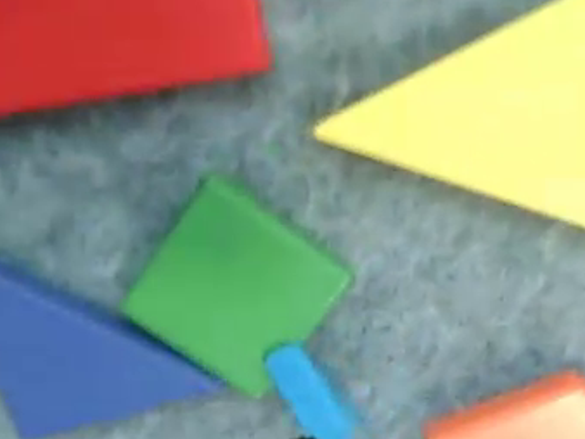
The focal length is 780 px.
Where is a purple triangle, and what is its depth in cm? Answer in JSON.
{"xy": [71, 367], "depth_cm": 16.5}
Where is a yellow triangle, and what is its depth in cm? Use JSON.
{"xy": [568, 116], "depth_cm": 15.0}
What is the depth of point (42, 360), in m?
0.17
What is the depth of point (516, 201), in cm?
15.5
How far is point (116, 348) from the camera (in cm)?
16.4
